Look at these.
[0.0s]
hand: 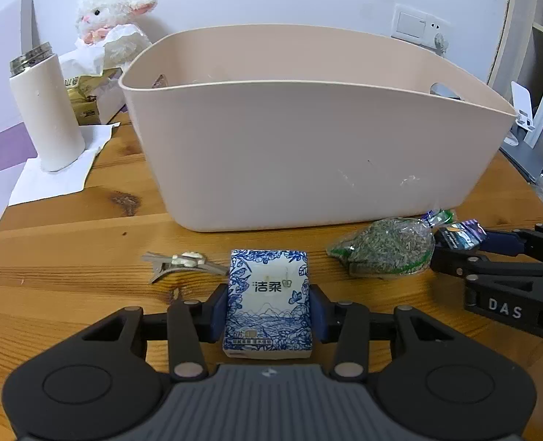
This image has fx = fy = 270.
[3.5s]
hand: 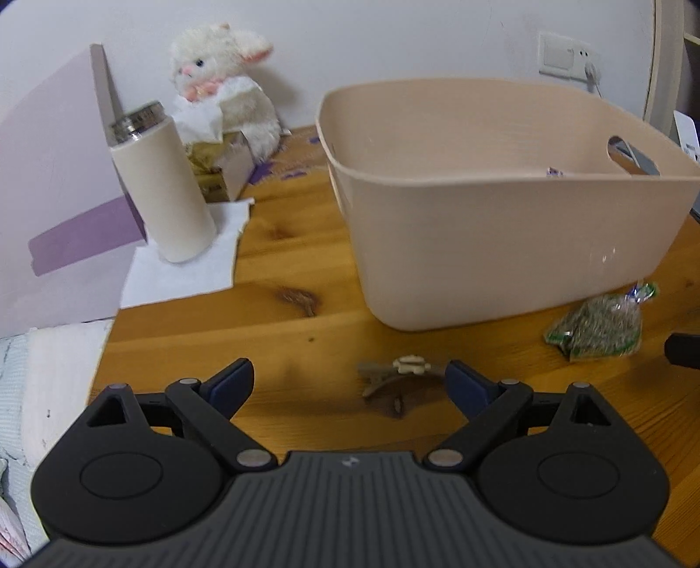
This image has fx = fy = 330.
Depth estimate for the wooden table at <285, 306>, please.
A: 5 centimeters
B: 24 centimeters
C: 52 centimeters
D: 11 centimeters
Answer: B
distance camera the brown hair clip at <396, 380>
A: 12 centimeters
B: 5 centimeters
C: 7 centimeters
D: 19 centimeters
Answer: D
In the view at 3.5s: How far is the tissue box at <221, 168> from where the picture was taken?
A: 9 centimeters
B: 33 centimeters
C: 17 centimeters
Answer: B
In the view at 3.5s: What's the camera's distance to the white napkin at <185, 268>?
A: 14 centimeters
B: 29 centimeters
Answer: B
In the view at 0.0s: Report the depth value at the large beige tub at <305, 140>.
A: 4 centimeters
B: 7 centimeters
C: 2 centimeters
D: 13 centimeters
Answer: D
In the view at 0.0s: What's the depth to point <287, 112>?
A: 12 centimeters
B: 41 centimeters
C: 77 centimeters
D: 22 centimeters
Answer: A
